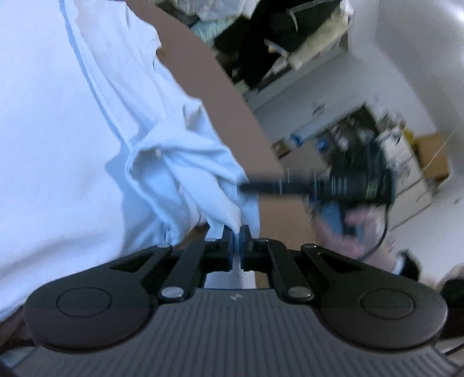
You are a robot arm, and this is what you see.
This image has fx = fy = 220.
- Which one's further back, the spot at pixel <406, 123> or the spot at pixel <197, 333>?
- The spot at pixel <406, 123>.
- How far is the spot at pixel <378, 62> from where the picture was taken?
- ~9.2 feet.
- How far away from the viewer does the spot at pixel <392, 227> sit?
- ~9.7 feet.
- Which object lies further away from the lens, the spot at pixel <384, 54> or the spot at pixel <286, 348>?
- The spot at pixel <384, 54>.
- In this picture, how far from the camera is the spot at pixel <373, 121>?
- ~9.7 feet.
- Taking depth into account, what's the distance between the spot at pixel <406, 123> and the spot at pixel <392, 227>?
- ~6.0 feet.
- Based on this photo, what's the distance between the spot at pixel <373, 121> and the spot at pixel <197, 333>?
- ~12.8 feet.
